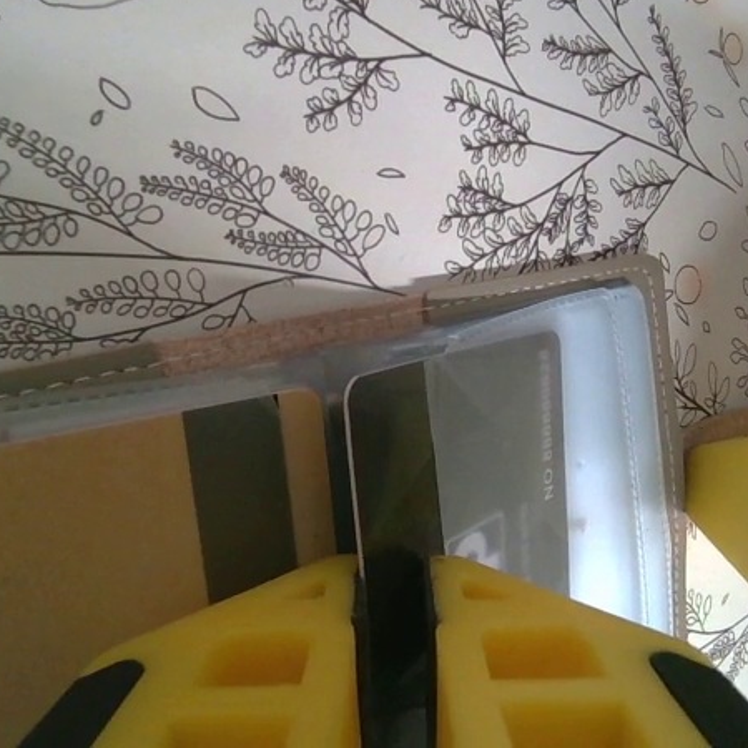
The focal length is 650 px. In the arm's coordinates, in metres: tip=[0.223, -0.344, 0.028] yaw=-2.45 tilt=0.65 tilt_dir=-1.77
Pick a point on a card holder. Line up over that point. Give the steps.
Card holder: pixel (39, 522)
Going straight down, the gripper lands at: (395, 587)
Offset right in the picture: about -0.045 m
Offset up in the picture: about 0.015 m
Picture right, in the arm's axes = (cos(yaw), sin(yaw)) = (cos(-2.45), sin(-2.45)) = (-0.770, -0.638)
Picture up, in the arm's axes = (-sin(yaw), cos(yaw)) = (0.638, -0.770)
Move = offset right * picture right + offset up * picture up = -0.045 * (-0.770, -0.638) + 0.015 * (0.638, -0.770) = (0.044, 0.017) m
Goal = tip + move = (0.223, -0.344) + (0.044, 0.017) = (0.267, -0.327) m
Length of the move = sqrt(0.044^2 + 0.017^2) = 0.047 m
Lined up before moving (within 0.02 m)? 0.047 >= 0.02, so no
